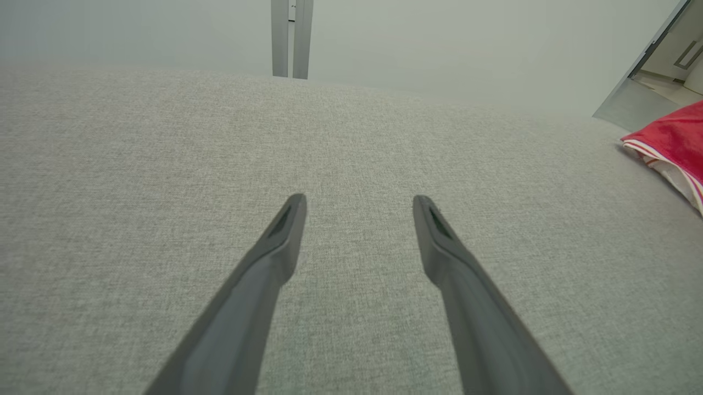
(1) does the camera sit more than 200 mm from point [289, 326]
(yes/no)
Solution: No
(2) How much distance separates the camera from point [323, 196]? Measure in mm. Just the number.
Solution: 186
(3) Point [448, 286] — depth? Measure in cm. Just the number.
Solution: 7.4
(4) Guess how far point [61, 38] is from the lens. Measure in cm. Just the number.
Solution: 48.0
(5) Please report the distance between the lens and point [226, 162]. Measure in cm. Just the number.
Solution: 19.3
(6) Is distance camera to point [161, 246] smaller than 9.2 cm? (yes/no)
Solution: No
